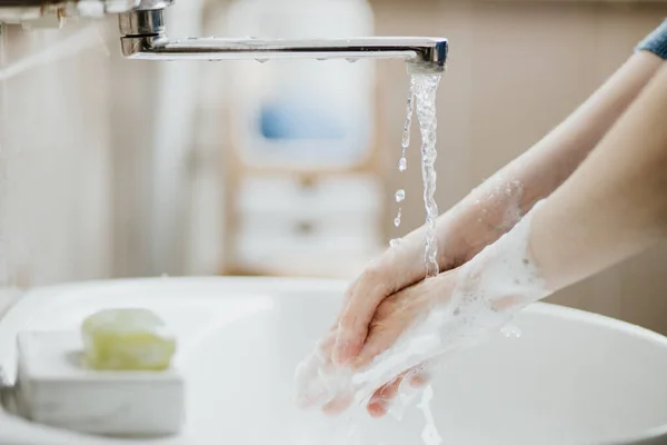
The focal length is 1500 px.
<question>Say the depth of the faucet spout. Give it in cm.</question>
<answer>Approximately 107.3 cm.</answer>
<question>Please estimate the real-world length of the marble soap dish, taking its longest visible dimension. Give it in cm.</question>
<answer>11.1 cm.</answer>
<question>Please tell me how long the translucent green soap is. Give it in cm.</question>
<answer>My estimate is 6.2 cm.</answer>
<question>Check the length of the faucet spout. Give it in cm.</question>
<answer>Approximately 23.3 cm.</answer>
